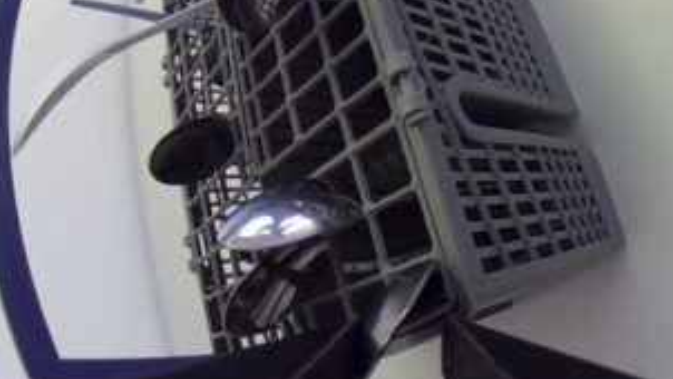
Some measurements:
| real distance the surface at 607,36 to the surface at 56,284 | 65.0 centimeters |
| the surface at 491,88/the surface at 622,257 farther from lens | The surface at 622,257 |
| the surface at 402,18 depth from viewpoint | 13.9 centimeters |
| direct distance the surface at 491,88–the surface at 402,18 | 4.0 centimeters |
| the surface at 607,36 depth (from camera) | 18.9 centimeters |
